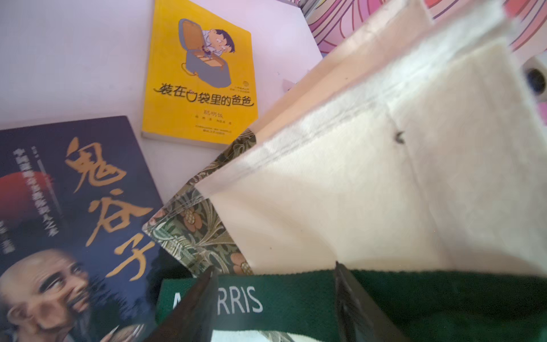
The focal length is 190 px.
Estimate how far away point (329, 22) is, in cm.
53.7
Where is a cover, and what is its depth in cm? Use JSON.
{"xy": [84, 268], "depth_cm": 15.5}
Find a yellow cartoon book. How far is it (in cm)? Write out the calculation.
Pixel: (200, 101)
Opposite edges: (148, 68), (254, 79)
Size in pixels = √((254 − 148)² + (79 − 68)²) = 107 px
Actual size ≈ 14.5 cm
Depth = focal length × actual size ÷ size in pixels = 190 × 14.5 ÷ 107 = 25.7 cm
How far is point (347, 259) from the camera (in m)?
0.089
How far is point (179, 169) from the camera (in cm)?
22.6
